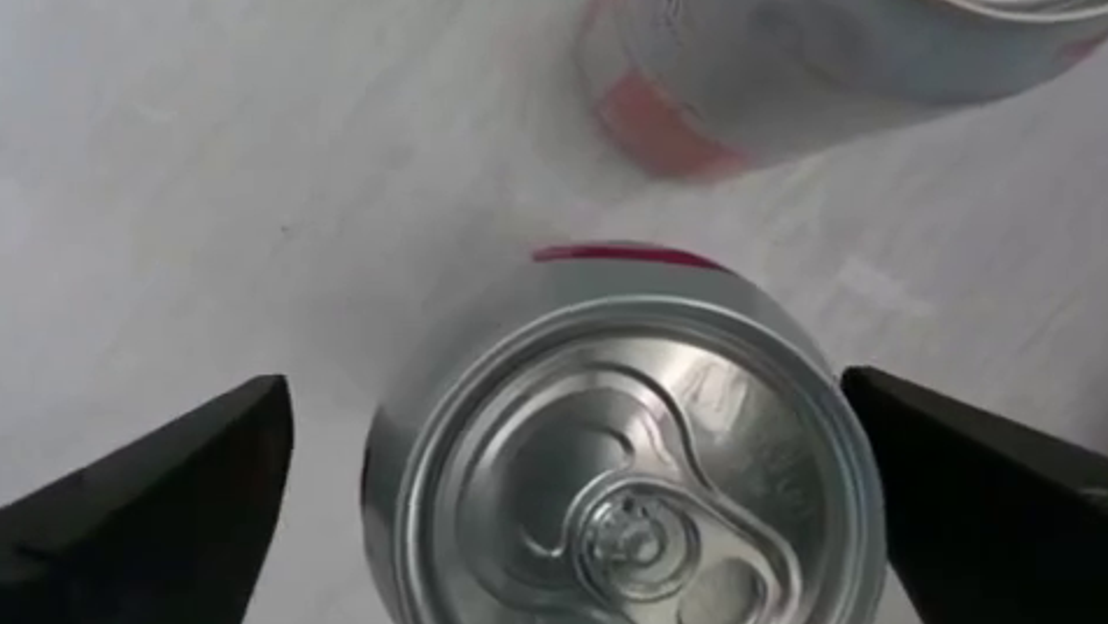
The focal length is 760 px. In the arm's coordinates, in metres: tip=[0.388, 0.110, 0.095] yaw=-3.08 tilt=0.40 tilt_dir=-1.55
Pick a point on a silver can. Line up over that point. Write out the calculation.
Silver can: at (622, 515)
Where the gripper would land: (565, 421)
Gap right in the image ≈ 0.006 m
Gap up in the image ≈ -0.011 m
Image right, in the arm's axes = (cos(yaw), sin(yaw)) = (cos(-3.08), sin(-3.08)) = (-0.998, -0.062)
Image up, in the arm's axes = (-sin(yaw), cos(yaw)) = (0.062, -0.998)
Move = gap right × image right + gap up × image up = 0.006 × (-0.998, -0.062) + (-0.011) × (0.062, -0.998) = (-0.007, 0.011) m
New position = tip + move = (0.388, 0.110) + (-0.007, 0.011) = (0.381, 0.121) m
Distance to move = √((-0.007)² + 0.011²) = 0.013 m
Already lined up (within 0.02 m)? 0.013 < 0.02, so yes
